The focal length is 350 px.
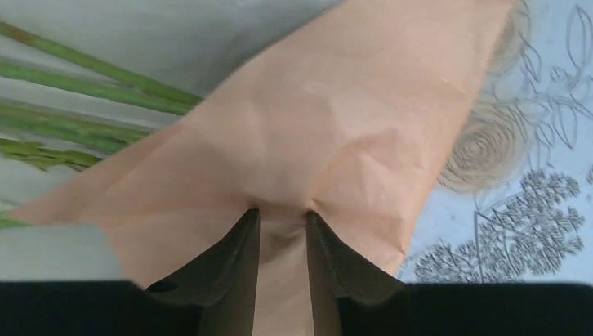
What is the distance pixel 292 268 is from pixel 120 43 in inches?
4.53

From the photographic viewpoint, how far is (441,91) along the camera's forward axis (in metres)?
0.130

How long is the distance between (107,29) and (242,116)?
0.200 ft

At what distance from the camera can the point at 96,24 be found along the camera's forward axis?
13.1cm

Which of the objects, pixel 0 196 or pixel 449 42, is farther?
pixel 0 196

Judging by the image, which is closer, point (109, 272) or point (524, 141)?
point (524, 141)

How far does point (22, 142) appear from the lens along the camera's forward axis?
0.146 m

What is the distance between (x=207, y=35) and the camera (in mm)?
131

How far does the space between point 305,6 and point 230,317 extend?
10.5cm

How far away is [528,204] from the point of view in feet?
0.472

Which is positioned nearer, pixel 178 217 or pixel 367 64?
pixel 367 64

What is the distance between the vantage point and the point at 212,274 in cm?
8.1

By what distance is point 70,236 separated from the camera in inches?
6.24

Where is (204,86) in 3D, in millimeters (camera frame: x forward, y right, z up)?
(136, -36, 32)

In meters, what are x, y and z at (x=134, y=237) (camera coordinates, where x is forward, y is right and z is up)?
(0.154, -0.072, -0.031)

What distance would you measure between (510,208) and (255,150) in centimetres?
10.7

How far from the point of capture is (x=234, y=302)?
0.250 ft

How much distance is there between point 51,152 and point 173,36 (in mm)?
74

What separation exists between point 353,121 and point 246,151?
0.042m

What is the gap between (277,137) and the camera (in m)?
0.134

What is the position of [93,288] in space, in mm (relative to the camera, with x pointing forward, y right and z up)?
(33, -19, -11)
